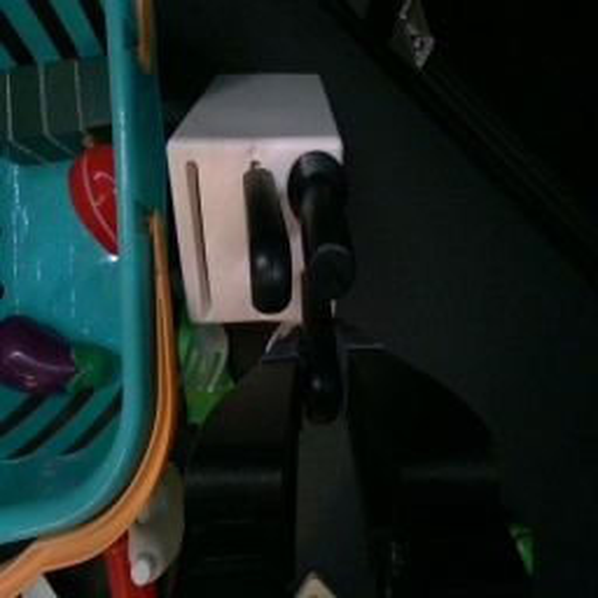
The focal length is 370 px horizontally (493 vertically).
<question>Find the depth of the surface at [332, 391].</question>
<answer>That's 117 millimetres.</answer>
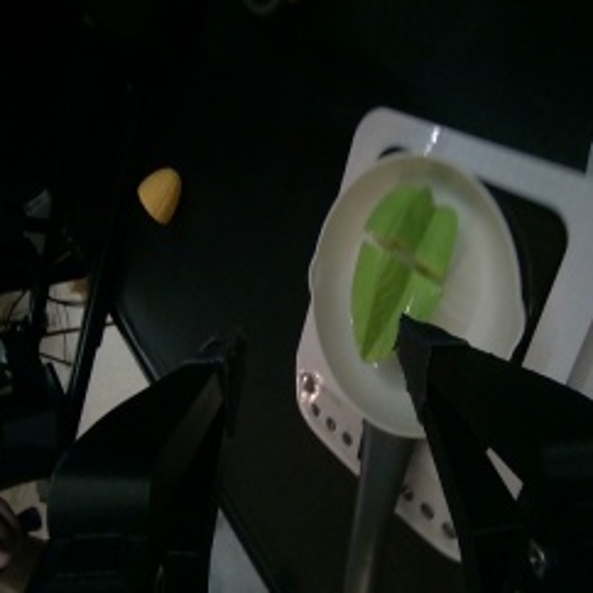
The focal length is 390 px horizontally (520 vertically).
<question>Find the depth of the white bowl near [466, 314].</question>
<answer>That's 217 millimetres.</answer>
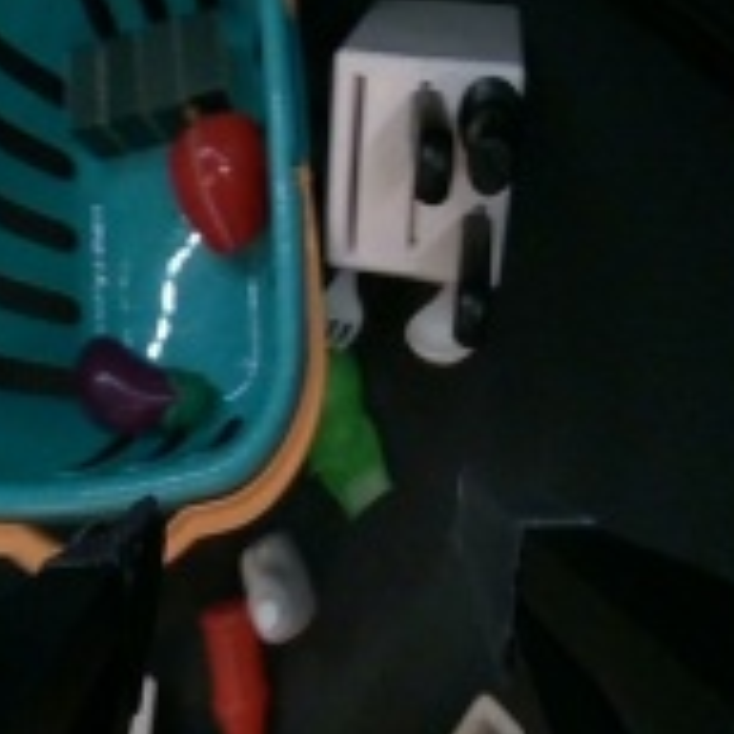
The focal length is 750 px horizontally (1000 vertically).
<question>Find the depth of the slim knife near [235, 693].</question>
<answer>That's 373 millimetres.</answer>
